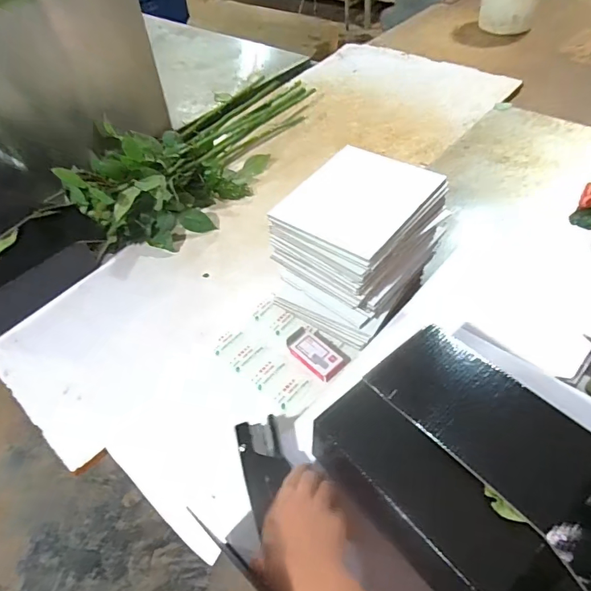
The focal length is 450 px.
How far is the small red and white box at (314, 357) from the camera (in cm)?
62.7
